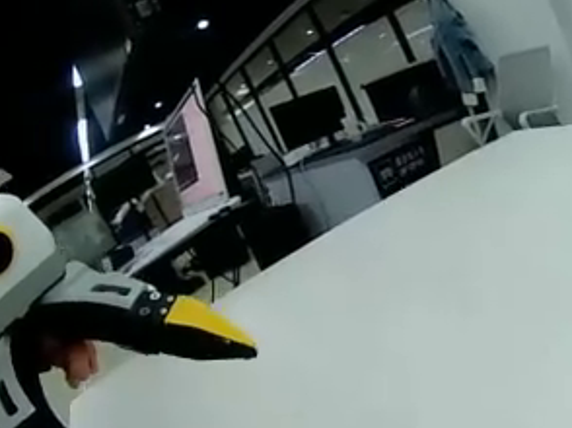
Give me the range from the camera to the surface at (567, 409). Tell me briefly.
Answer:
16.7 cm from the camera.
Estimate depth: the surface at (181, 421). Answer in a sentence.
Answer:
The camera is 33.6 cm from the surface at (181, 421).
How far is the surface at (20, 211) from me, looking through this camera? Answer in a sentence.
Answer:
I'd estimate 18.8 cm.
Give the depth of the surface at (462, 209) relative to the camera. Tell me briefly.
Answer:
Looks like 55.4 cm.
